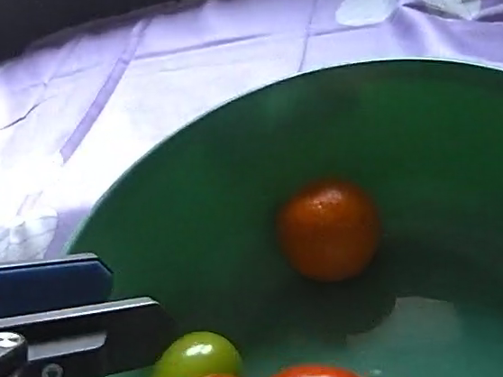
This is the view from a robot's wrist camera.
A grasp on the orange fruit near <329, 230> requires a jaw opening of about 4.3 cm.
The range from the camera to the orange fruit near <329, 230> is 22.1 cm.
